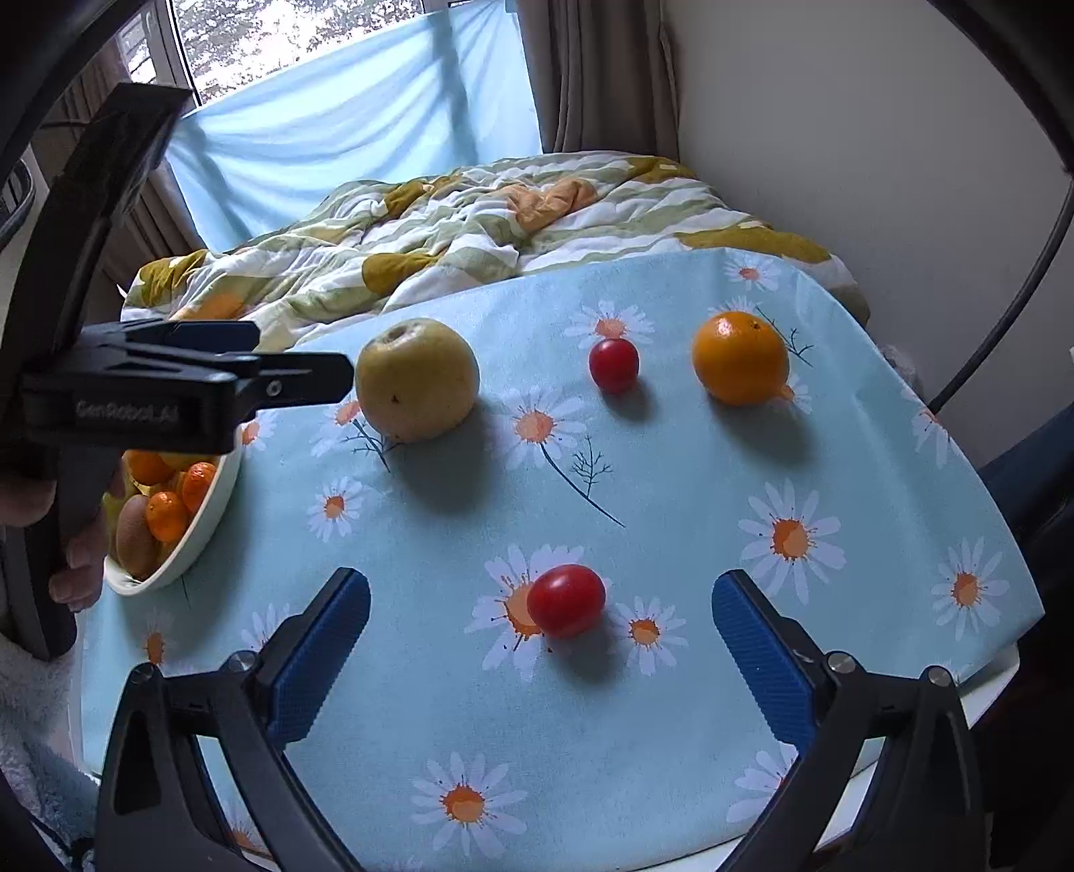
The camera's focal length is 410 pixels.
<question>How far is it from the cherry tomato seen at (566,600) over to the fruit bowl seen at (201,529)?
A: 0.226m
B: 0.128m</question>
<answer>A</answer>
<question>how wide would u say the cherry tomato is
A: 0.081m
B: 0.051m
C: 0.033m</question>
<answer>C</answer>
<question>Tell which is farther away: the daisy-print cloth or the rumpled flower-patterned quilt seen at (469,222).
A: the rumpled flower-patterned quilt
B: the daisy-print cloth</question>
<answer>A</answer>
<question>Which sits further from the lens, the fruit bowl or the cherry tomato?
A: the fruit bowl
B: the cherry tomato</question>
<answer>A</answer>
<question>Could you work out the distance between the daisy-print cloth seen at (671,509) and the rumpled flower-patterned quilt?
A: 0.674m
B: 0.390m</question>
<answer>A</answer>
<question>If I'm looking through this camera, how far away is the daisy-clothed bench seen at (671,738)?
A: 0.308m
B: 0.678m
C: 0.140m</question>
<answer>C</answer>
